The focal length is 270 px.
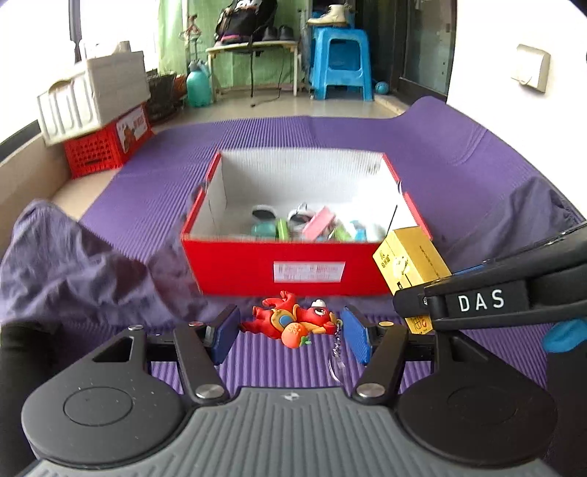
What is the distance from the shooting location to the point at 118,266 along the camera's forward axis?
11.78 inches

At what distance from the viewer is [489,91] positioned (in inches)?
21.45

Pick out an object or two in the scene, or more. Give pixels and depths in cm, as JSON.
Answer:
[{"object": "purple mat", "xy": [146, 205], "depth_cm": 54.7}, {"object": "red box", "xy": [234, 264], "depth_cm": 30.7}]

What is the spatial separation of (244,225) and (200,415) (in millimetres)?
416

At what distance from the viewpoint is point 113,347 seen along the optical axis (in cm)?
7.5

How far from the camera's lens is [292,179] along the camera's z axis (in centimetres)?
46.7

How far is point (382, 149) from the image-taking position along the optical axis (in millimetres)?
762

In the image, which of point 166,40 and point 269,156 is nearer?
point 269,156

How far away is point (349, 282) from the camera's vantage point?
13.14 inches

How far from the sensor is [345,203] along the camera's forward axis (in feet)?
1.64

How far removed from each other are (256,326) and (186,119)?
1.27 m

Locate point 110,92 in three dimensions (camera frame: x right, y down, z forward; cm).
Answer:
(-56.7, -47.7, 63.0)

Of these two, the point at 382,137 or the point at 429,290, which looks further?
the point at 382,137

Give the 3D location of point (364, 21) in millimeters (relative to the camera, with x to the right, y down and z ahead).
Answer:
(540, -1609, 1446)

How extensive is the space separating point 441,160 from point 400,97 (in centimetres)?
79.7

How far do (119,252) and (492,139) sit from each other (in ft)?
2.89

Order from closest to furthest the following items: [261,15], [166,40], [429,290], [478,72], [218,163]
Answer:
[429,290] → [218,163] → [478,72] → [261,15] → [166,40]

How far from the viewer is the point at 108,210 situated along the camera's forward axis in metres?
0.54
